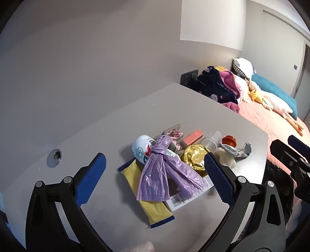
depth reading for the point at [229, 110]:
42 centimeters
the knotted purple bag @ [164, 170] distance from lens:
20 centimeters
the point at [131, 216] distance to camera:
17 centimeters
